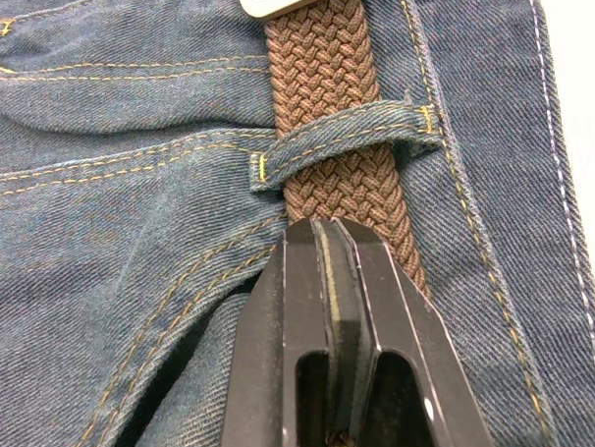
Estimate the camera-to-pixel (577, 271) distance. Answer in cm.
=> 8.4
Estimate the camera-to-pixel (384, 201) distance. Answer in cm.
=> 9.0
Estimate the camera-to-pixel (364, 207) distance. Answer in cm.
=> 9.0
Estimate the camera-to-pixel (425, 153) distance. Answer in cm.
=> 9.4
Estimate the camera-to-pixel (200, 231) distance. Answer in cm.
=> 9.8
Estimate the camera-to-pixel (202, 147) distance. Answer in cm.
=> 10.7
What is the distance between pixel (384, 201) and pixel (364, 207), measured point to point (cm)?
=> 0.5
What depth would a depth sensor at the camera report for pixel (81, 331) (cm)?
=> 9.7
